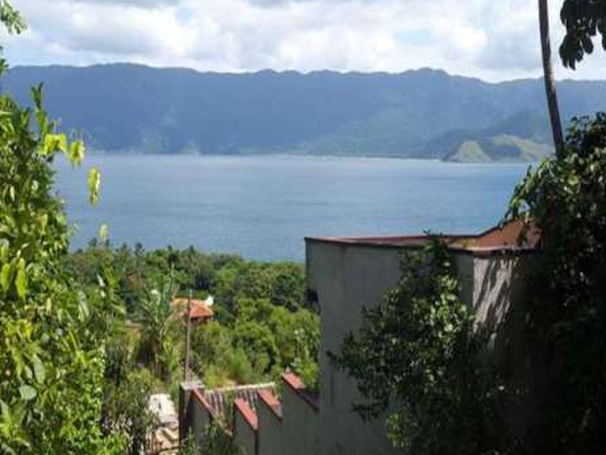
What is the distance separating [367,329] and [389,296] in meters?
0.29

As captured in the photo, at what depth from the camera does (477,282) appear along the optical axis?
495 cm

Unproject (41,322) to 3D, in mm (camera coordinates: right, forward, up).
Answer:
(-991, 2966, -361)

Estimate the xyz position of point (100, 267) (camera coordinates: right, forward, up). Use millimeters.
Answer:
(-978, 3786, -194)

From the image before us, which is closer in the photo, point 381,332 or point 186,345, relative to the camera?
point 381,332

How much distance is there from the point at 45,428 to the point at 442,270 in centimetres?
278

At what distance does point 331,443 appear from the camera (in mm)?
6950

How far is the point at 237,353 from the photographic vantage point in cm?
2410

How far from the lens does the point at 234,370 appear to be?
22.9 meters

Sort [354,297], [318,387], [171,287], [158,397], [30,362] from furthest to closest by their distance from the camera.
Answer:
1. [171,287]
2. [158,397]
3. [318,387]
4. [354,297]
5. [30,362]

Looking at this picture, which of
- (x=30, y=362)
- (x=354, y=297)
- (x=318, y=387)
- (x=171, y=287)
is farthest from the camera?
(x=171, y=287)

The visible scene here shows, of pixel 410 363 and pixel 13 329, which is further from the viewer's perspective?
pixel 410 363

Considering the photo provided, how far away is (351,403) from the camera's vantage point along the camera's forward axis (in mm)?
6265

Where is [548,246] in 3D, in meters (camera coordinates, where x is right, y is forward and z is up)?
(1.51, 4.81, -0.12)

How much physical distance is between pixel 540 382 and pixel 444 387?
93cm

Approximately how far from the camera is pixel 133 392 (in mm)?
12262

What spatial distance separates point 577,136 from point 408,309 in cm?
155

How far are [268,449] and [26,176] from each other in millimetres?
7197

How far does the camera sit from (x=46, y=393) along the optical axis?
8.53ft

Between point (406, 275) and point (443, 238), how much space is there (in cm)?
39

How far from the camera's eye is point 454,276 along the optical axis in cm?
503

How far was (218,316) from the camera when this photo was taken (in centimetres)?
3076

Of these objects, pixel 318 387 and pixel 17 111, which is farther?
pixel 318 387
